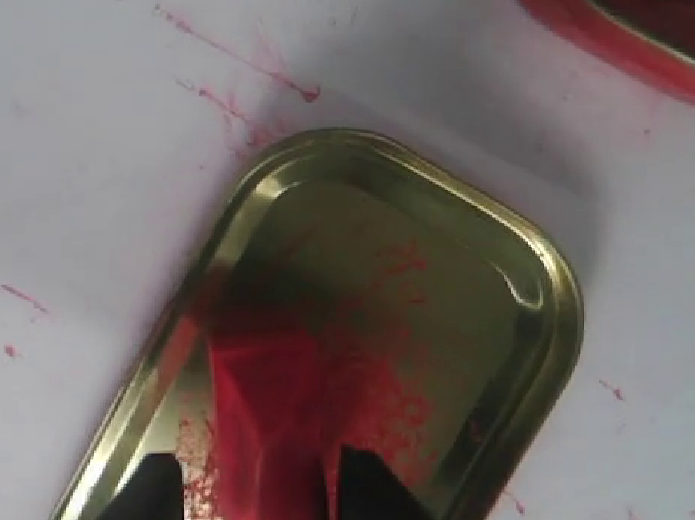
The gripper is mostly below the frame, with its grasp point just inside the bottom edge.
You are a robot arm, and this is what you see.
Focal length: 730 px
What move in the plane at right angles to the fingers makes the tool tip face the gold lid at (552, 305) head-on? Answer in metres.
0.066 right and 0.015 up
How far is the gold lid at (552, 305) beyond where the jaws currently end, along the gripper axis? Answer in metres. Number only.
0.054
